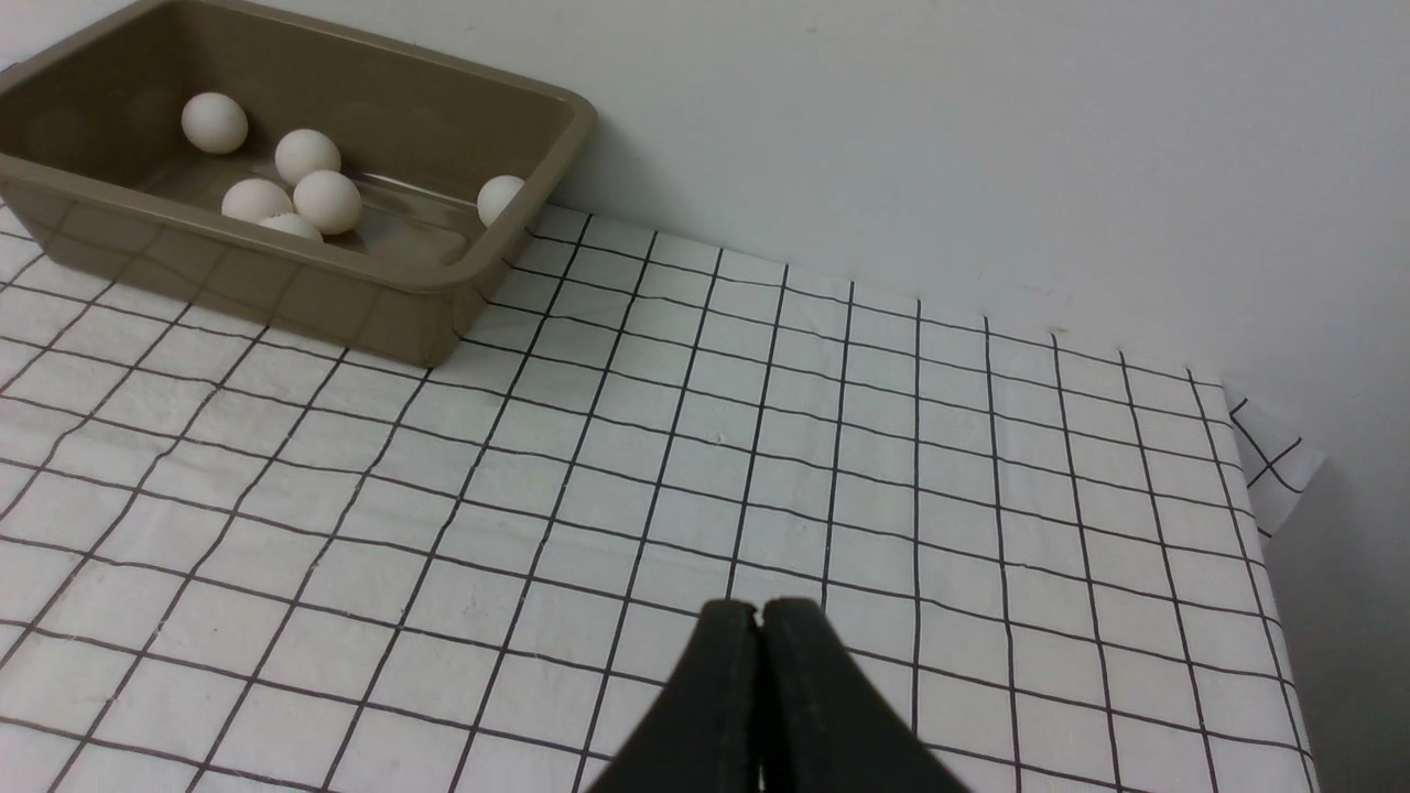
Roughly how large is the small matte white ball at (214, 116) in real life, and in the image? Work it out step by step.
Real size ≈ 3.9 cm
Opposite edges: (214, 93), (214, 153)
Size in the image = 153 − 93 = 60 px
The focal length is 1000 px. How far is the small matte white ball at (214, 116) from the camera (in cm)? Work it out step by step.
Distance from the camera = focal length × real size ÷ size in the image = 1000 × 3.9 ÷ 60 = 65.0 cm
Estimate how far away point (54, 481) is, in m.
0.478
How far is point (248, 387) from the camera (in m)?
0.541
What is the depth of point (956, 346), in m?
0.673
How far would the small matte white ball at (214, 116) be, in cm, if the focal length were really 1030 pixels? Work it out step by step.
Distance from the camera = focal length × real size ÷ size in the image = 1030 × 3.9 ÷ 60 = 67.0 cm
